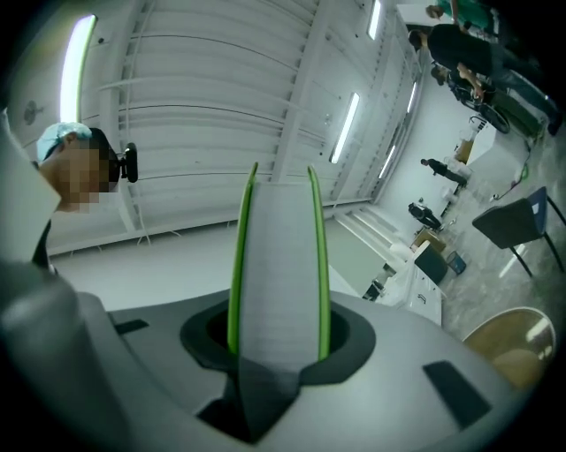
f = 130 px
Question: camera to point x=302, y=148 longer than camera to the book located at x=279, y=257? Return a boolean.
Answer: true

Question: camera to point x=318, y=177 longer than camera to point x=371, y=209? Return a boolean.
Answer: false

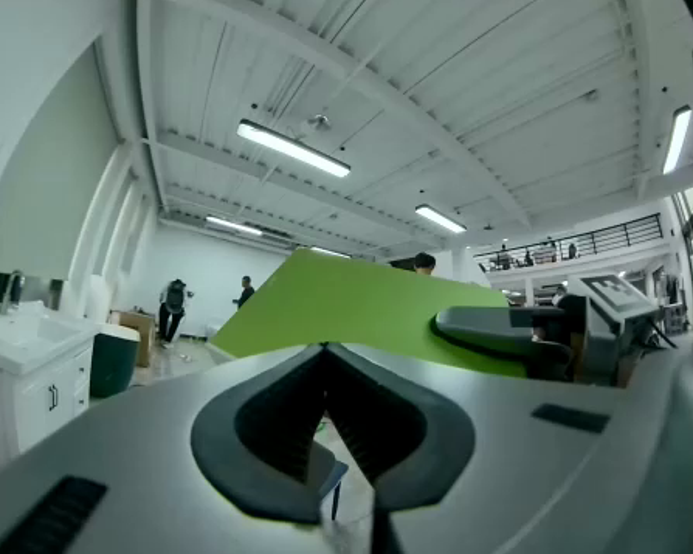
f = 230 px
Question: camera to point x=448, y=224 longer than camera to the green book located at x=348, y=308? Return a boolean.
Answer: true

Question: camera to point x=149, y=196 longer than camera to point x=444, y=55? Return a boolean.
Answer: true

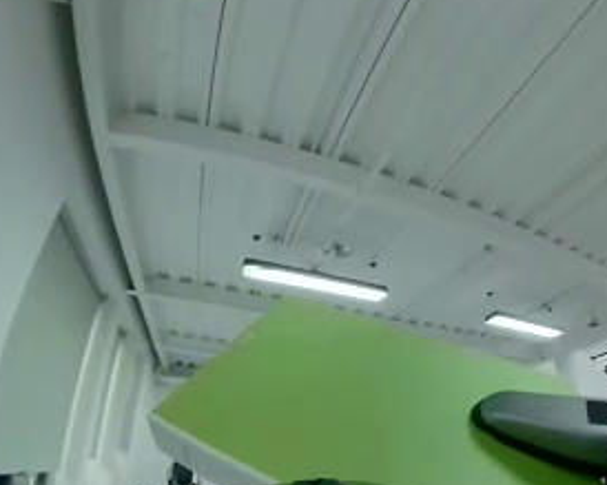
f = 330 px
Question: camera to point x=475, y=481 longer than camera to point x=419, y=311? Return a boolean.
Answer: false

